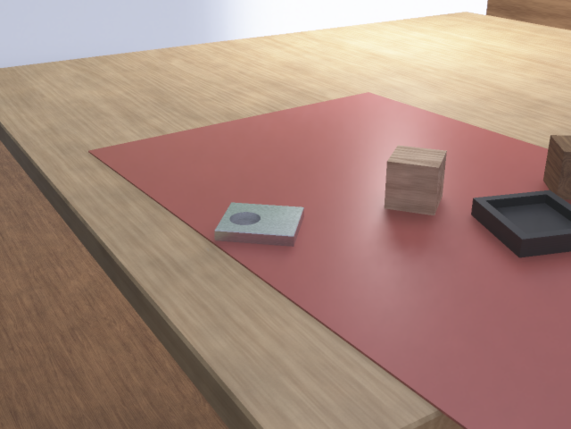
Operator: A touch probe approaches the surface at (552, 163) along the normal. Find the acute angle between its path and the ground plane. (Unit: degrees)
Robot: ~0 deg
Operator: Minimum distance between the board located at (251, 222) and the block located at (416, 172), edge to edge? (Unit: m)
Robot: ~0.070 meters
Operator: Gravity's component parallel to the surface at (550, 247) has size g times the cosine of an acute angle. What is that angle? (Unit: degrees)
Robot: ~0 deg
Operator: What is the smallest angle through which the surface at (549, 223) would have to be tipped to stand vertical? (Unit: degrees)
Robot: ~90 deg
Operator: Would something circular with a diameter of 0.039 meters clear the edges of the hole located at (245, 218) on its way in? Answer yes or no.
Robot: no
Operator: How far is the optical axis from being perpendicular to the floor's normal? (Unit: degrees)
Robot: ~25 deg
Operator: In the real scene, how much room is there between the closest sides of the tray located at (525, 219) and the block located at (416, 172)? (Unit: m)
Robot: ~0.028 meters
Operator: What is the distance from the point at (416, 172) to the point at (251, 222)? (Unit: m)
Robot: ~0.141 meters
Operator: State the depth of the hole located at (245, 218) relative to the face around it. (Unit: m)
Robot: ~0.006 meters
